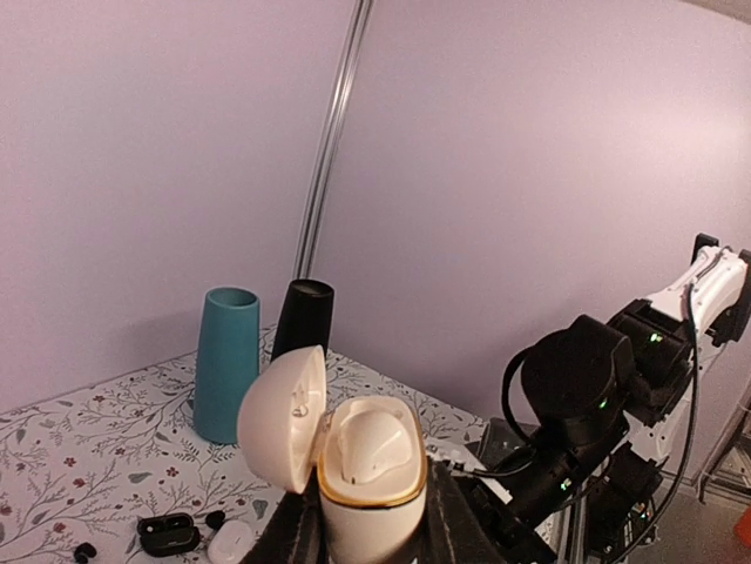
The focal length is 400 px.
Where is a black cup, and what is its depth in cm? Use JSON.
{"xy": [306, 316], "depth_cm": 58.9}
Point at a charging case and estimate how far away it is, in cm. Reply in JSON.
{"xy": [364, 449], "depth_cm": 6.9}
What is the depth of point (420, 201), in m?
0.806
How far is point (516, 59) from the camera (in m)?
0.667
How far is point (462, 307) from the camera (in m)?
0.790
